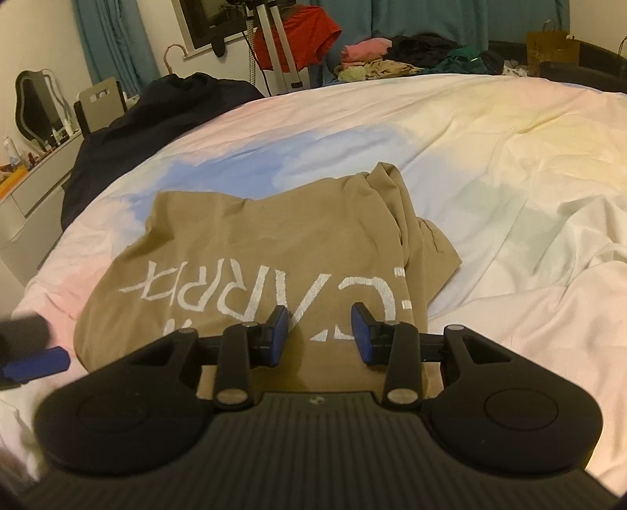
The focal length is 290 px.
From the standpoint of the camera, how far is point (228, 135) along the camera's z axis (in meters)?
0.480

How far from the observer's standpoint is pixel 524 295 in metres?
0.157

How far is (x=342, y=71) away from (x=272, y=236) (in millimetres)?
1254

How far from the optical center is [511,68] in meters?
0.947

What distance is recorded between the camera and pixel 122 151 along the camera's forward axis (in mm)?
471

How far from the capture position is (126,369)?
60 mm

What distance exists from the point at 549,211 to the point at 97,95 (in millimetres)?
1566

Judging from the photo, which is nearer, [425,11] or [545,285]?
[545,285]

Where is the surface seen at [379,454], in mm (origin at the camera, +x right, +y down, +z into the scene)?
(11, 38, 41)

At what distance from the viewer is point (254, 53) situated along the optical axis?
99.7 centimetres

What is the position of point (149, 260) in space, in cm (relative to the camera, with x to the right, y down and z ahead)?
(-13.2, 1.5, 20.2)

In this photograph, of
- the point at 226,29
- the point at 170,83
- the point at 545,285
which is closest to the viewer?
the point at 545,285

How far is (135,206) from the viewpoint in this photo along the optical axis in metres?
0.377

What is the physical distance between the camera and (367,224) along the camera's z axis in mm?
184

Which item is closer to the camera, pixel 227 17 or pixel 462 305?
pixel 462 305

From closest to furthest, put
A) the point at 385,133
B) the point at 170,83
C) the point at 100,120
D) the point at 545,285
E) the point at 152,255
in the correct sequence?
1. the point at 545,285
2. the point at 152,255
3. the point at 385,133
4. the point at 170,83
5. the point at 100,120

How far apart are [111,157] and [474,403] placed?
0.641 meters

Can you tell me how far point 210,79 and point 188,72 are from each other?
1279 mm

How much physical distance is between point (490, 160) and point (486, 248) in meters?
0.154

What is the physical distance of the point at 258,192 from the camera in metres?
0.306

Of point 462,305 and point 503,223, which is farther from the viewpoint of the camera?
point 503,223

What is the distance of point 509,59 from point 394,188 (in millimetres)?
1588

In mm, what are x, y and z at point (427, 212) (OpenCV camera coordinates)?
(98, -25, 245)
